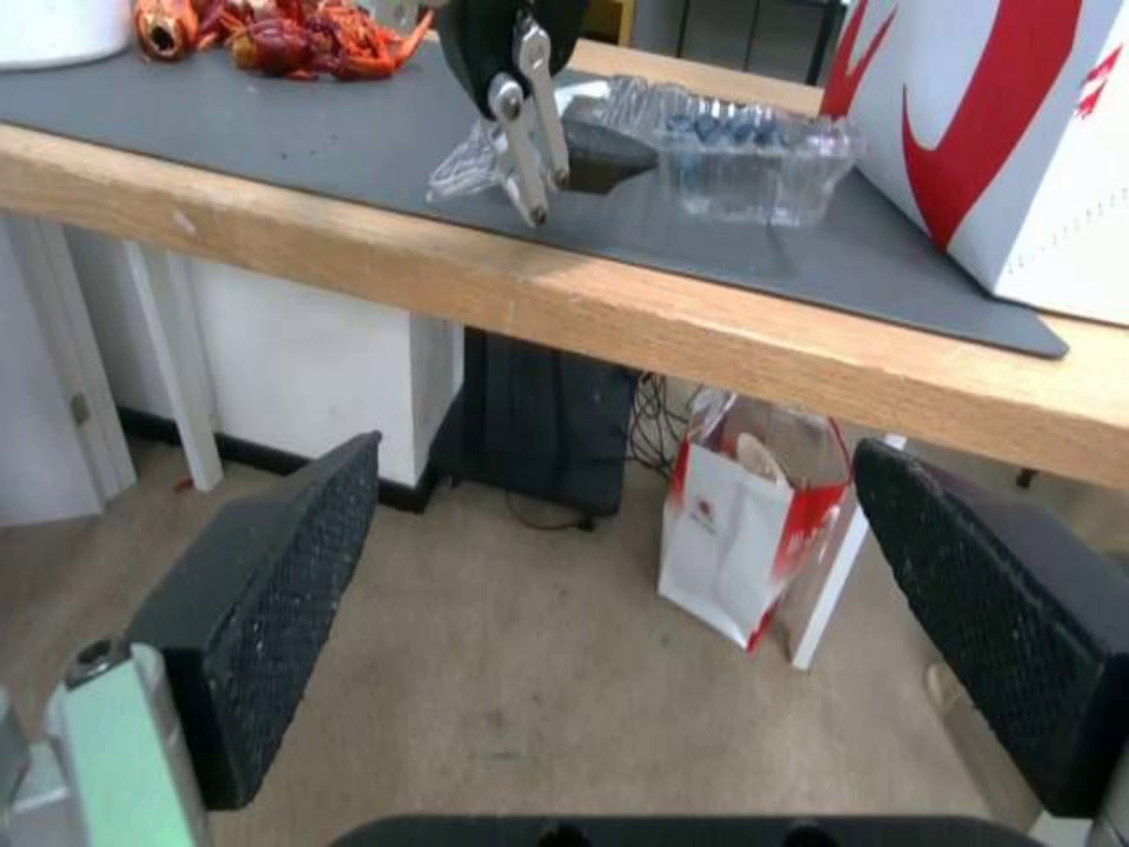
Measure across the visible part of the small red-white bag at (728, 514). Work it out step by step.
Actual size ~ 30.0 cm
Endpoints: (668, 494), (821, 545)
Size in the image = sqrt((821 - 668)**2 + (545 - 494)**2) = 161 px
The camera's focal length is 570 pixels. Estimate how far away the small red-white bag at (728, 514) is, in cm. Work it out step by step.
Depth = focal length * actual size / size in the image = 570 * 30.0 / 161 = 106.2 cm
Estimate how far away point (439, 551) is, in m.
1.254
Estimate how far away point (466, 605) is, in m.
1.174
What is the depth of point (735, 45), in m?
2.665
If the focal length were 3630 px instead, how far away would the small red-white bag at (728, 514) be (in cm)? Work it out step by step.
Depth = focal length * actual size / size in the image = 3630 * 30.0 / 161 = 676.4 cm
